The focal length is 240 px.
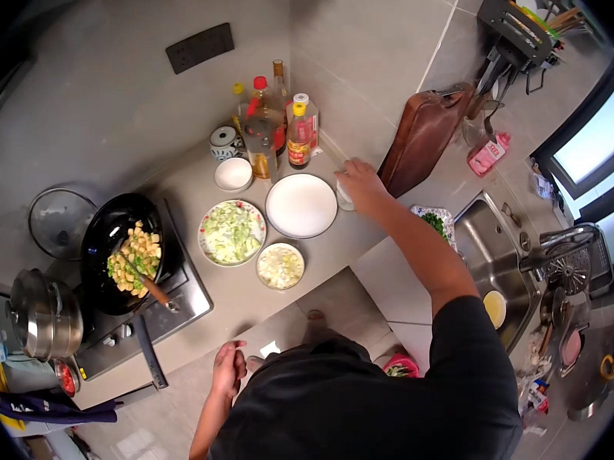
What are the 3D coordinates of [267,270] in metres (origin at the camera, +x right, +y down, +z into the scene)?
(-0.097, 0.099, 0.561)

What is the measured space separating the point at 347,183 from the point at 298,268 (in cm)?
24.5

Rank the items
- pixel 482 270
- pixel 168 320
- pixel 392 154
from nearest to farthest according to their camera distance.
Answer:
1. pixel 392 154
2. pixel 168 320
3. pixel 482 270

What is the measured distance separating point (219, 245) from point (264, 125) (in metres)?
0.329

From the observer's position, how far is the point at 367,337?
154.8 cm

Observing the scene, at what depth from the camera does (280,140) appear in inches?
26.76

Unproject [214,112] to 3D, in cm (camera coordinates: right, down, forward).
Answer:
(-35.9, -45.9, 78.1)

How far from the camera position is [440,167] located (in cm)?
250.2

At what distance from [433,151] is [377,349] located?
1431 mm

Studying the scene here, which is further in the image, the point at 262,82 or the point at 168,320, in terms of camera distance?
the point at 168,320

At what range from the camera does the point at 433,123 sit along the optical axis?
16.08 inches

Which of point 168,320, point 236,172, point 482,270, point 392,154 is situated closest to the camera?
point 392,154

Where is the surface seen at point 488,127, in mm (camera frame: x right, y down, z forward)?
(571, -322, 521)

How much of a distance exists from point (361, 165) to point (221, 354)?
533 mm

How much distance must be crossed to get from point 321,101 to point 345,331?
1.557 metres

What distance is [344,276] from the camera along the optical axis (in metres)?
1.499

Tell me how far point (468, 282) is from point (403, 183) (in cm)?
36.4

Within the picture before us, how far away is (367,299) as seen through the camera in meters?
1.444

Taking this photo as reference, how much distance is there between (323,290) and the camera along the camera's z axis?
1.602 meters

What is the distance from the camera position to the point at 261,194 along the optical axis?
767mm

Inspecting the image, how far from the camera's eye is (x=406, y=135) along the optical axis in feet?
1.312

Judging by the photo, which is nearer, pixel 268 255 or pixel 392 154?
pixel 392 154
